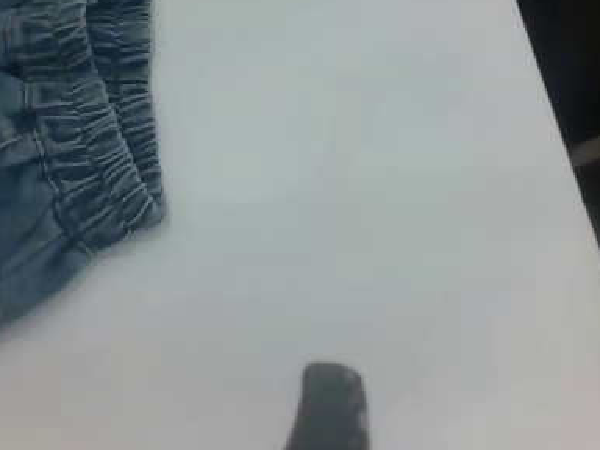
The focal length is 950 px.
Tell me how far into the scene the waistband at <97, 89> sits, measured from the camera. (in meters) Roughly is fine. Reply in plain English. The waistband at <97, 89> lies at roughly 0.52 m from the camera.
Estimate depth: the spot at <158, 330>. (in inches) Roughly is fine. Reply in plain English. Relative to the camera, the spot at <158, 330> sits at a depth of 18 in.
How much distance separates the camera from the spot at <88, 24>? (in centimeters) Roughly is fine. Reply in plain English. From the lens, the spot at <88, 24> is about 54 cm away.
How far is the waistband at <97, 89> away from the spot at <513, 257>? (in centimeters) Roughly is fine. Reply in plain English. distance from the waistband at <97, 89> to the spot at <513, 257> is roughly 24 cm
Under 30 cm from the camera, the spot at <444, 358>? No
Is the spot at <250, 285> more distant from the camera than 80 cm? No
